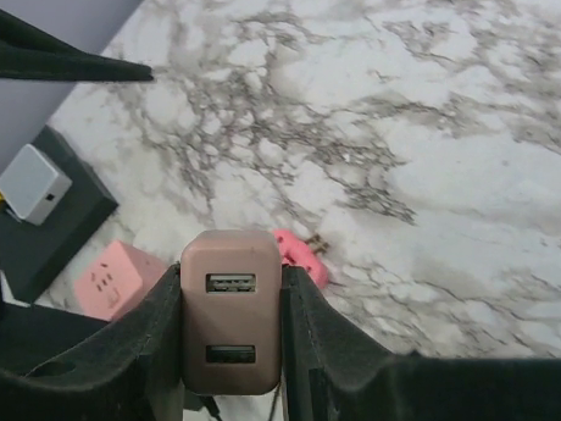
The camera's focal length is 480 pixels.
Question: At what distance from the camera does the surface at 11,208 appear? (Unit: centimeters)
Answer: approximately 57.1 centimeters

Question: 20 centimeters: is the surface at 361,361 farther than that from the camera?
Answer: nope

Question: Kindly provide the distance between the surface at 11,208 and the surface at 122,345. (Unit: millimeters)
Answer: approximately 573 millimeters

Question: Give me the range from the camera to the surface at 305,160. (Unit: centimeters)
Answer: approximately 45.8 centimeters

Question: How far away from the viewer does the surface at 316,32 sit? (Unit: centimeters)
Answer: approximately 52.1 centimeters

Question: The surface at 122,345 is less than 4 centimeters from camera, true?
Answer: nope

